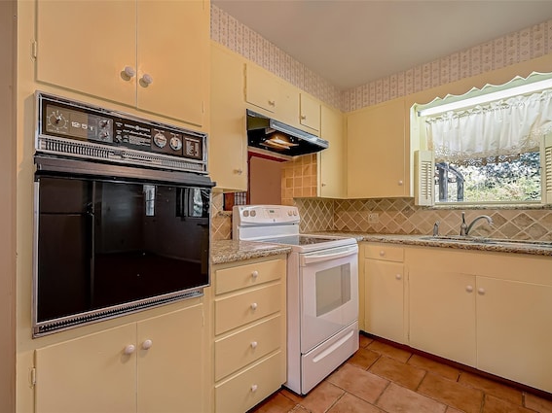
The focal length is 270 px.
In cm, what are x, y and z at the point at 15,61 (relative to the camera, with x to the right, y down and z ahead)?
(-81, -45, 80)

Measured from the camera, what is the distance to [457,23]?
6.98 ft

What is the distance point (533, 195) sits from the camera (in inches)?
90.8

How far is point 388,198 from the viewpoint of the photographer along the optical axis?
294 centimetres

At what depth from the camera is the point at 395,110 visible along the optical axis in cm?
265

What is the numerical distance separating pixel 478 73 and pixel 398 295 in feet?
6.63

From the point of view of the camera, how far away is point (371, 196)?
279 cm

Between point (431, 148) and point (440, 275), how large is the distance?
1.30m

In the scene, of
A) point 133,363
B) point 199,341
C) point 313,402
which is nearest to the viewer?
point 133,363

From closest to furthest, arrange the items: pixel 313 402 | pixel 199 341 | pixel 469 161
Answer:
1. pixel 199 341
2. pixel 313 402
3. pixel 469 161

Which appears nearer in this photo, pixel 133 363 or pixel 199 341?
pixel 133 363

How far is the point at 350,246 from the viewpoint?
217 centimetres

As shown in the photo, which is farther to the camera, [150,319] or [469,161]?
[469,161]

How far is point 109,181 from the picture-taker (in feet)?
3.05

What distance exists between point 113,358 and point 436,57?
10.7 feet

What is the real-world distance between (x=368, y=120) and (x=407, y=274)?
1.55 meters

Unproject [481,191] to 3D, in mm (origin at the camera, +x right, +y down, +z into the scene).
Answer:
(1838, -131, 2529)

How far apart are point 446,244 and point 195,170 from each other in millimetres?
1875

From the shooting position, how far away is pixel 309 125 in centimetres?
244

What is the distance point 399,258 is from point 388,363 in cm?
81

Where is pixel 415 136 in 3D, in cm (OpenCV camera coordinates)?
(133, -67, 267)

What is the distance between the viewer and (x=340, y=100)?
3.23 meters

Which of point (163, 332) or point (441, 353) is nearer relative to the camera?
point (163, 332)
